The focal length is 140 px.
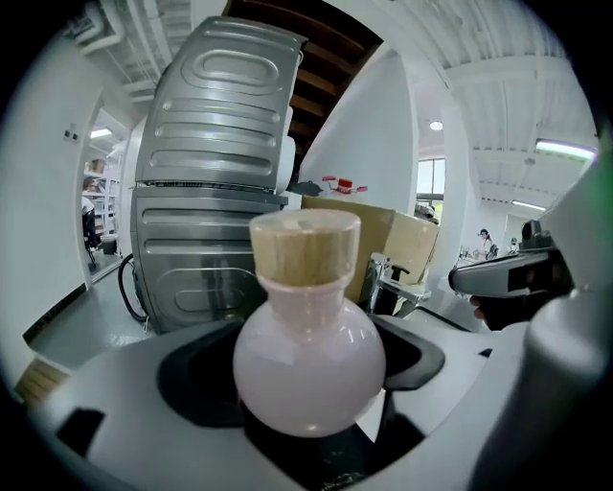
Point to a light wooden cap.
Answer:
(305,248)

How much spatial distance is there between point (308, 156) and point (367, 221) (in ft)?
6.579

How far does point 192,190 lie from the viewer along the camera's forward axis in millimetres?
350

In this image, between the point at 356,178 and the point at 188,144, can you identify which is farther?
the point at 356,178

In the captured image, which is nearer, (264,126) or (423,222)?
(264,126)

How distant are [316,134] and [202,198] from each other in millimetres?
1673

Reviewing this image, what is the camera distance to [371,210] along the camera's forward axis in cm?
41.3

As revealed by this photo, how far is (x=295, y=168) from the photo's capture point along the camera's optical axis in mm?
2031

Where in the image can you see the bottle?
(309, 357)

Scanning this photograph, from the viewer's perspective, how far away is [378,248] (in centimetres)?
39.7

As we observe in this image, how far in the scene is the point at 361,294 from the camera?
0.370 m

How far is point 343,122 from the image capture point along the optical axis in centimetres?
125.2

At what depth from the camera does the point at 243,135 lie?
370 mm

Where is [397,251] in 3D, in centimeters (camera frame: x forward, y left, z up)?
(41.8, -28.8, -1.7)

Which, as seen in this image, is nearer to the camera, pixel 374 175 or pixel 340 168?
pixel 374 175

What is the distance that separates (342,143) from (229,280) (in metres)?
1.589

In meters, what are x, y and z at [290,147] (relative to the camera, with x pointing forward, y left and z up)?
(0.495, 0.062, 0.385)

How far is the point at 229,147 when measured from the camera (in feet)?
1.187

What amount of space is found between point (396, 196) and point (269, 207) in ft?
2.759
